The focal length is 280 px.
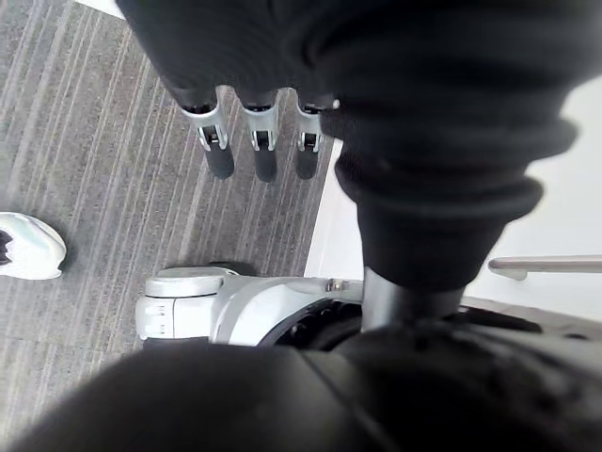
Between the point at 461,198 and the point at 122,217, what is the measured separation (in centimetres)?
57.0

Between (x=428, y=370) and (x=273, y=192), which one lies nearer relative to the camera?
(x=428, y=370)

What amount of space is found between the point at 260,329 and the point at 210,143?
11.7cm

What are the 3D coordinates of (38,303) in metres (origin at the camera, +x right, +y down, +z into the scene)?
(-0.449, 0.117, 0.459)

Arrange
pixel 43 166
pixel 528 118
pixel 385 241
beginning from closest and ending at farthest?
pixel 528 118 → pixel 385 241 → pixel 43 166

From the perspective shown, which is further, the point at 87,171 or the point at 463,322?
the point at 87,171

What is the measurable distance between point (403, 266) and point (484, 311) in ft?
0.100

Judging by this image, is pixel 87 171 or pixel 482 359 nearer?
pixel 482 359

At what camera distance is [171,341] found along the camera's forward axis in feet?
0.828

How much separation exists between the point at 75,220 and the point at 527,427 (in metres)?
0.613

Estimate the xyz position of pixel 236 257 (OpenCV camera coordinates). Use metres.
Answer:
(-0.145, 0.047, 0.545)

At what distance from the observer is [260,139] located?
17.8 centimetres

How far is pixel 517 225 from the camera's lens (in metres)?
0.238

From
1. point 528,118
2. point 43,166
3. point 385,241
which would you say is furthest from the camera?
point 43,166

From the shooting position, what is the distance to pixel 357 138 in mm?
57

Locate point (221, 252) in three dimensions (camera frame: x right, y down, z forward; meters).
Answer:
(-0.172, 0.038, 0.538)

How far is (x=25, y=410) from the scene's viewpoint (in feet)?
1.486

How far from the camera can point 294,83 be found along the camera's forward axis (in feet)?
0.208

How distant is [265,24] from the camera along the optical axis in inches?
2.02

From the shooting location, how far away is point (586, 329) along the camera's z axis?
0.082 m

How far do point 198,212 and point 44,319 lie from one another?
301 millimetres

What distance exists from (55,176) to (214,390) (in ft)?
1.962

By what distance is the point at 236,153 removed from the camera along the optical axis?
551mm
